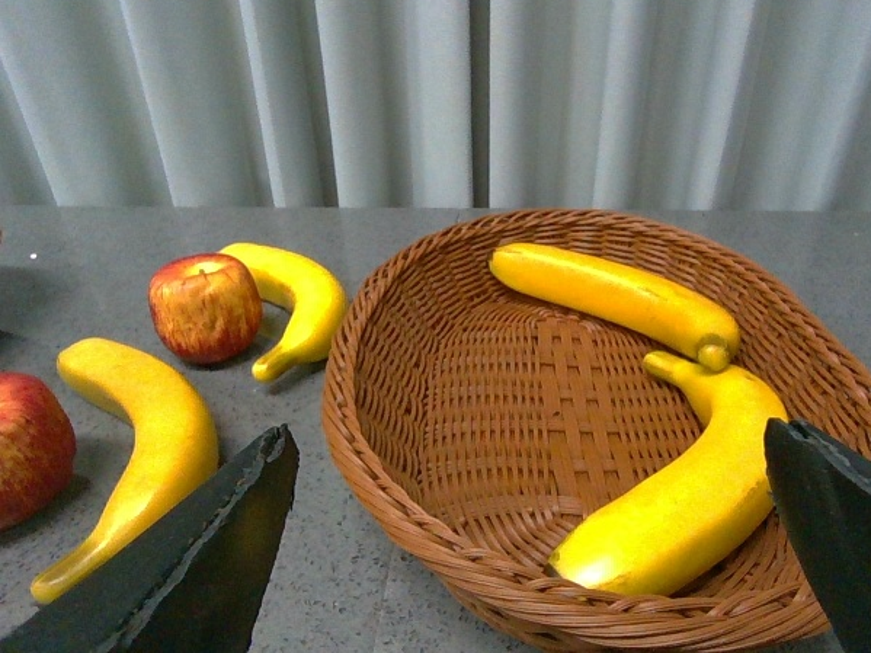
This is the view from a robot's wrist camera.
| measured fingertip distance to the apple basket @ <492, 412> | 9 inches |
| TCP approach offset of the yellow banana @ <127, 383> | 7 inches |
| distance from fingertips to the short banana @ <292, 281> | 14 inches |
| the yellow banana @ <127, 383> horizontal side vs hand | left |
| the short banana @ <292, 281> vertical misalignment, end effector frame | 5 inches down |
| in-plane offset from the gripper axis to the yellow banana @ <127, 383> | 8 inches to the left, 5 inches down |
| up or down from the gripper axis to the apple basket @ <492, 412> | down |
